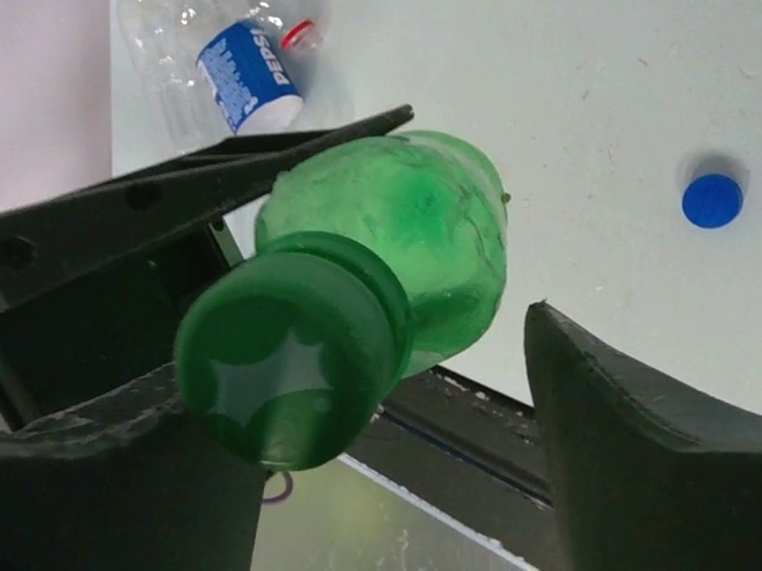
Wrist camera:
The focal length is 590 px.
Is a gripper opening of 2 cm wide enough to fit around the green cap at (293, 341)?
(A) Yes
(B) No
(B)
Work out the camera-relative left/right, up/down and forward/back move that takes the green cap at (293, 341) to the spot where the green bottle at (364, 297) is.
right: 0.9 cm, up: 0.5 cm, forward: 0.7 cm
